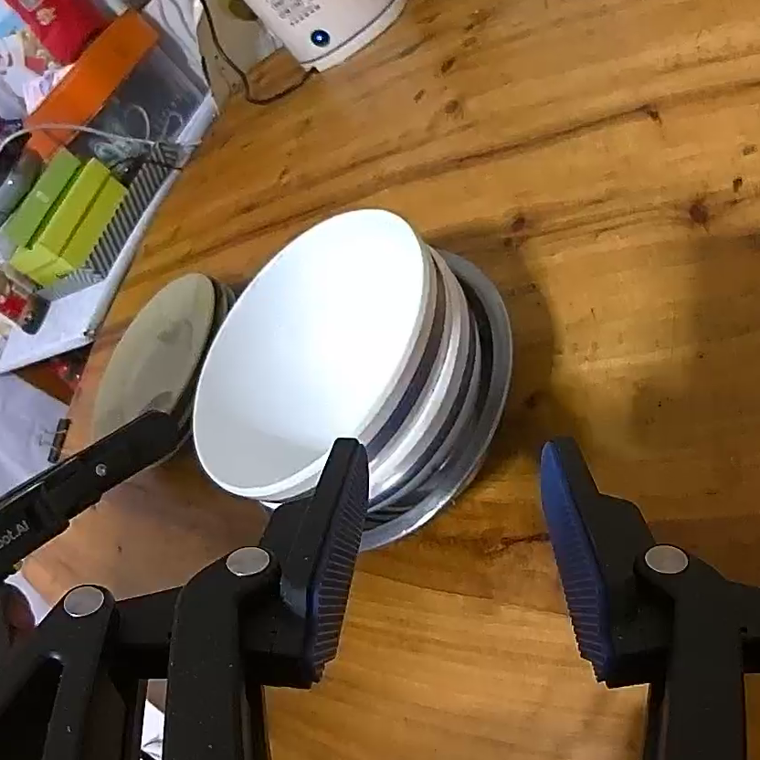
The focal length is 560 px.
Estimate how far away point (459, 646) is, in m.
0.18
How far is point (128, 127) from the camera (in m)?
0.74
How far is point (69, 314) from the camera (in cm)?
67.2
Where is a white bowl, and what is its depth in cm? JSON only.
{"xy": [264, 374], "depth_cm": 20.5}
